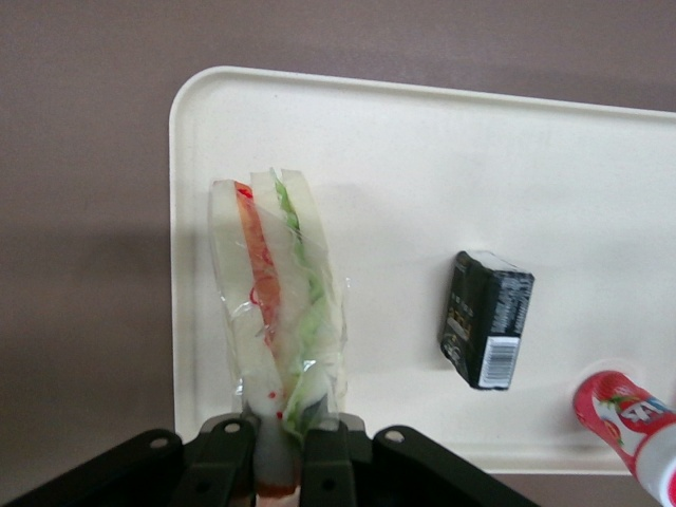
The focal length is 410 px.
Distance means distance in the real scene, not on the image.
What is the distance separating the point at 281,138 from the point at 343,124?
0.039m

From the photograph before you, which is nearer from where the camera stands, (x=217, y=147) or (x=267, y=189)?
(x=267, y=189)

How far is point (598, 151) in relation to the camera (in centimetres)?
26.8

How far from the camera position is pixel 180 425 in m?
0.285

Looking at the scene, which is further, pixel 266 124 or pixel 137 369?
pixel 137 369

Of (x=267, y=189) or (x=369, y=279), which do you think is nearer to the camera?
(x=267, y=189)

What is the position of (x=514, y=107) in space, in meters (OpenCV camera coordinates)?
(0.110, -0.096, 0.257)

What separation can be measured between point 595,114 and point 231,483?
29.1cm

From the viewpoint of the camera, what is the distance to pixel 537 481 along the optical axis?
13.02 inches

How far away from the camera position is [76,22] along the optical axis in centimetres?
22.8

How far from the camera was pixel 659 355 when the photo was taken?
310mm

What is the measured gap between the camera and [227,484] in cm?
8.8

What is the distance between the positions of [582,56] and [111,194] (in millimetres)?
304

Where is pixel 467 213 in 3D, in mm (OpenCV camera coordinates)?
(84, -30, 271)

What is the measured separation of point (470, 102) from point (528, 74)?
0.131ft

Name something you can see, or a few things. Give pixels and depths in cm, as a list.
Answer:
- tray (413, 157): 25.9 cm
- sandwich (278, 297): 16.4 cm

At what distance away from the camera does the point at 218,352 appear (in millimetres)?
279

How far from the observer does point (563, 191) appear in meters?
0.273
